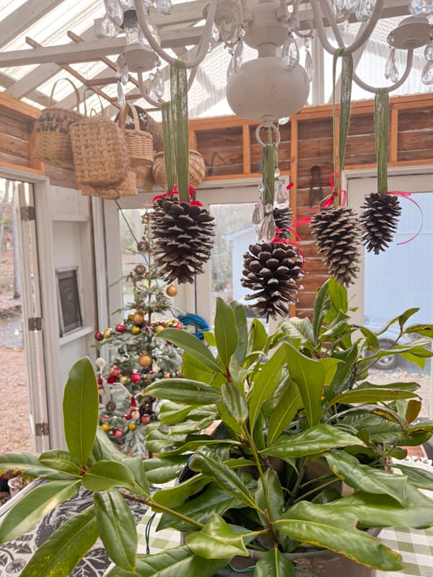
is the decorated christmas tree seen at (138,354) nearer to camera compared to the woven basket seen at (55,133)
Return a boolean.

False

What distance separates the green glossy leaf seen at (337,534) from the large brown pinecone seen at (181,238)?

Approx. 0.50 metres

Give the depth of the large brown pinecone seen at (181,238) relative to the camera.

Approx. 1.01 metres

Tell me: the green ribbon seen at (343,113) or the green glossy leaf seen at (337,534), which is nearer the camera?

The green glossy leaf

Please tell me the depth of the chandelier arm seen at (395,84) as seen from the camera.

Approx. 1.32 metres

Camera-to-spot at pixel (232,269) range?

Approx. 3.83 metres

What distance separates the spot at pixel (68,474) from the camera?

Approx. 0.73 metres

